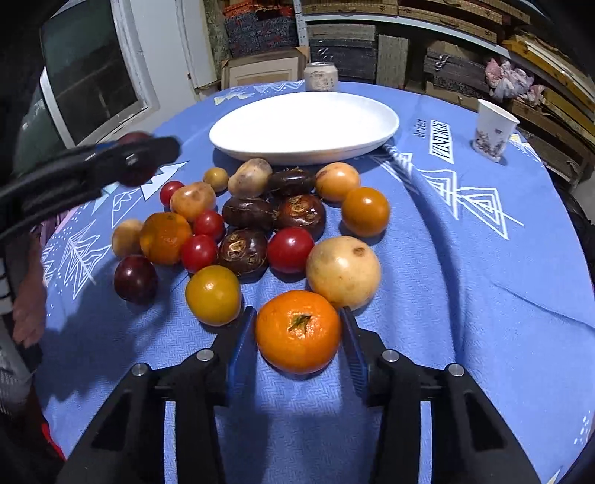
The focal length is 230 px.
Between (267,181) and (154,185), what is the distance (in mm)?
199

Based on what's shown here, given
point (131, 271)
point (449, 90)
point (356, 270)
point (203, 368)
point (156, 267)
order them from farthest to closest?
point (449, 90) → point (156, 267) → point (131, 271) → point (356, 270) → point (203, 368)

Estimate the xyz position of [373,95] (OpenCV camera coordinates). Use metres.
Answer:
(0.162, -0.343, 0.389)

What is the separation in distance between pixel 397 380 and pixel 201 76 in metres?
1.76

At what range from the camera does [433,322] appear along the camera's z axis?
12.6 centimetres

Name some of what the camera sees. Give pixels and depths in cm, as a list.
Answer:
- empty plate (305, 127): 29.6 cm
- orange mandarin (298, 331): 10.1 cm

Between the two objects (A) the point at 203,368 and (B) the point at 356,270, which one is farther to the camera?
(B) the point at 356,270

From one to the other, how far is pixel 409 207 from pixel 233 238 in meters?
0.15

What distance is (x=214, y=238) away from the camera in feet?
0.58

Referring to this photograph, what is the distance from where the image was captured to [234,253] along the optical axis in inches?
6.02

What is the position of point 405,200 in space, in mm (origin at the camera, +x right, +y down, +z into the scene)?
(100, -51, 194)

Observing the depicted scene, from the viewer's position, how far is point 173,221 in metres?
0.16

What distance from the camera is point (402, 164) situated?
205 mm

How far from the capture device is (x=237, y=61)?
1.08 m

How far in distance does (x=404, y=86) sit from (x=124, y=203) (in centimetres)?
138.8

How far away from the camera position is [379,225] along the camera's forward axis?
15.5cm

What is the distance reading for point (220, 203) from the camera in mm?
218

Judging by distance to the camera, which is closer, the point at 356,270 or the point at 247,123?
the point at 356,270
